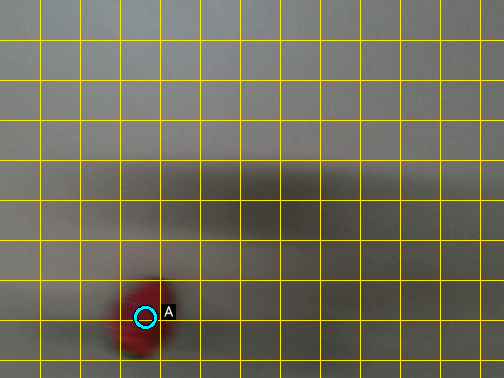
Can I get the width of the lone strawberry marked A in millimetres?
38 millimeters
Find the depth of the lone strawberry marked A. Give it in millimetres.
201 millimeters
